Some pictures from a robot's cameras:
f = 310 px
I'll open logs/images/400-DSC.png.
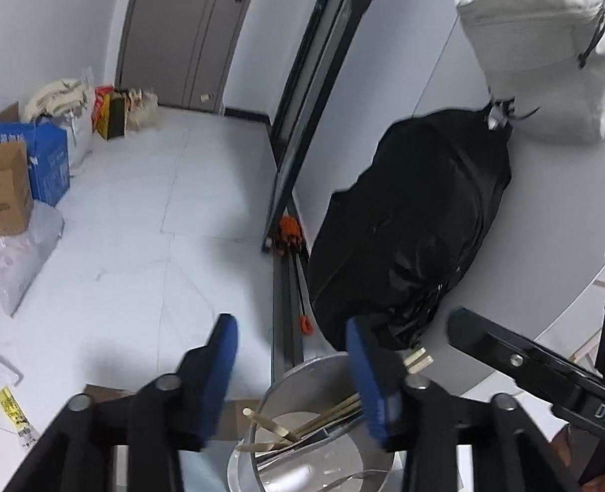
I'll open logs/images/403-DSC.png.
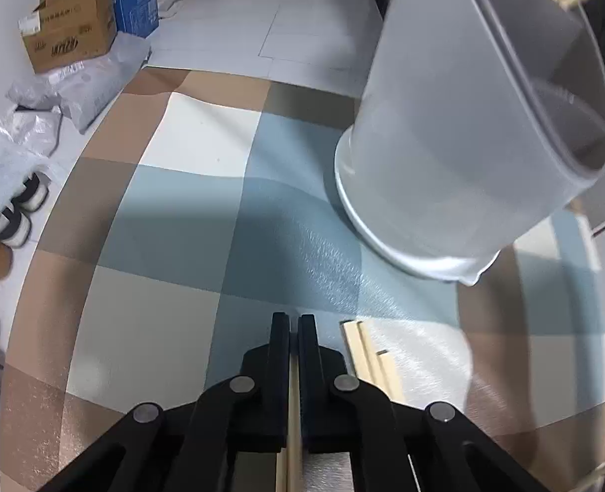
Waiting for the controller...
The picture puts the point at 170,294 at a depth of 126 mm.
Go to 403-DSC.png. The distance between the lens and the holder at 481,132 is 75 mm.
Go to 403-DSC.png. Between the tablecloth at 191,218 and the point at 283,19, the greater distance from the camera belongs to the point at 283,19.
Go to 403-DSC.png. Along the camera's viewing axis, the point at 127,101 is 170 mm out.
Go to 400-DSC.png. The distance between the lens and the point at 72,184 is 1026 mm.
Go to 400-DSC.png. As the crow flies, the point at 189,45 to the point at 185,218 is 1481 mm.
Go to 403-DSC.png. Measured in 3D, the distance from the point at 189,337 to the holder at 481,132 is 132 mm.
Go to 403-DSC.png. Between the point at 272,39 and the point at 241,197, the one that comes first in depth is the point at 241,197.
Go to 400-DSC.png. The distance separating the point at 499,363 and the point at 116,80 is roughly 2532 mm.
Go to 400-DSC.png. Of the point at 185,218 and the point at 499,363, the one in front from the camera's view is the point at 499,363.
